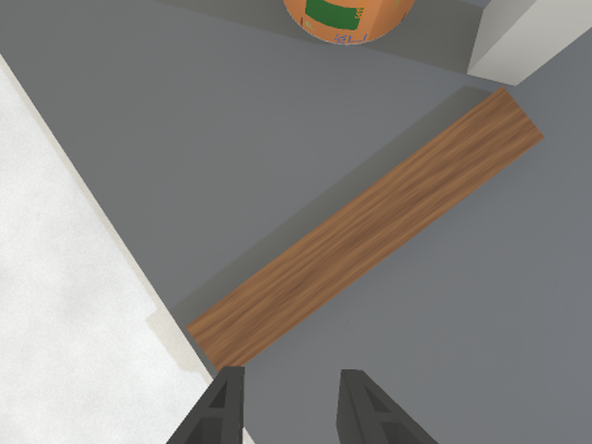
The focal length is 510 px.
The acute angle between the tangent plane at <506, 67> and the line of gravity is 0 deg.
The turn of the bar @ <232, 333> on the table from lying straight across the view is 38 deg.
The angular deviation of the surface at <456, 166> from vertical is 90 deg.
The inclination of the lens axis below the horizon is 84 deg.
